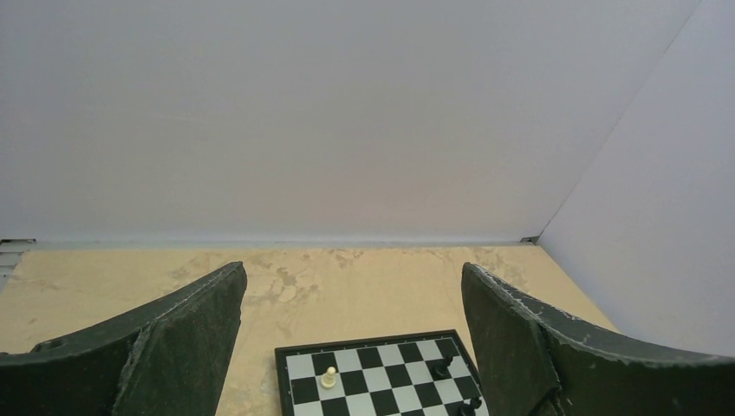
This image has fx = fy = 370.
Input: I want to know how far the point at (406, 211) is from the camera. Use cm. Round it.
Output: 82 cm
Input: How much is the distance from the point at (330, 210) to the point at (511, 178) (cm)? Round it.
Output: 43 cm
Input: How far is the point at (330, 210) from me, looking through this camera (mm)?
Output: 759 mm
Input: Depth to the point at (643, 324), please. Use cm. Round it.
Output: 80 cm
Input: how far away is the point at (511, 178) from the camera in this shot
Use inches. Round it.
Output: 34 in
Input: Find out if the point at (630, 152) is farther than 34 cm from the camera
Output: Yes
